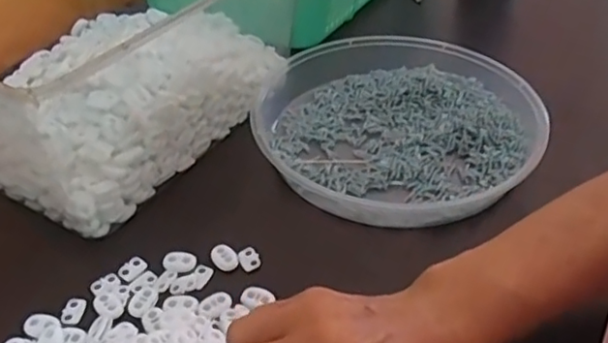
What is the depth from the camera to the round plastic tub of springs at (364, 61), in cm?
50.7
